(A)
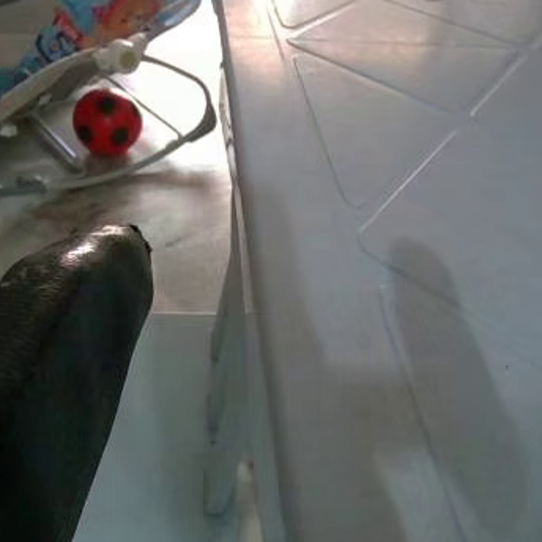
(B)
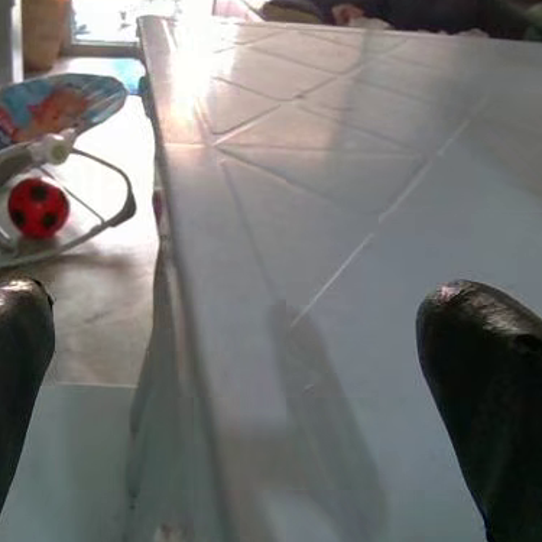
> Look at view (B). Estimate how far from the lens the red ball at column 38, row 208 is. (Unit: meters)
1.35 m.
